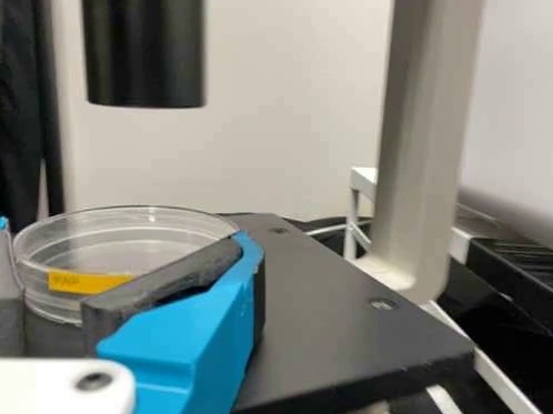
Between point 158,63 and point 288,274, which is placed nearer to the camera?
point 158,63

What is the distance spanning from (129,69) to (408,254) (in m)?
0.160

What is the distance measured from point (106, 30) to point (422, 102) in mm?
149

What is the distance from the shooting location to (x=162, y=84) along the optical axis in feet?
0.537

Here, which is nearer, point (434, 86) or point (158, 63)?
point (158, 63)

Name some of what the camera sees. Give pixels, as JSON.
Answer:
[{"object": "yellow label", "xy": [88, 283]}]

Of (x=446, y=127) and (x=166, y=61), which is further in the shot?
(x=446, y=127)

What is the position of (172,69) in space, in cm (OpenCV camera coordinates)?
(-3.4, -4.5, 16.4)

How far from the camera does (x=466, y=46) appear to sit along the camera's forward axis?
9.10 inches

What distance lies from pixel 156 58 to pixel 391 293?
0.136 metres

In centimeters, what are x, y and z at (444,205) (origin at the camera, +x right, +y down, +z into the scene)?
(8.1, -0.1, 24.5)

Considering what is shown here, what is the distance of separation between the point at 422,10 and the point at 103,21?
0.152 m

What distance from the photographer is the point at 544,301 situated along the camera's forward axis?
27.7cm

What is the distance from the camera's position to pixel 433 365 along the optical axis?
0.567 ft

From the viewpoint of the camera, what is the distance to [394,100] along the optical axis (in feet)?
0.844

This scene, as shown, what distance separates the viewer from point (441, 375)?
17.5 centimetres

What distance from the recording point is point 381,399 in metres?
0.166

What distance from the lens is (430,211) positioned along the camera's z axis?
0.244 metres
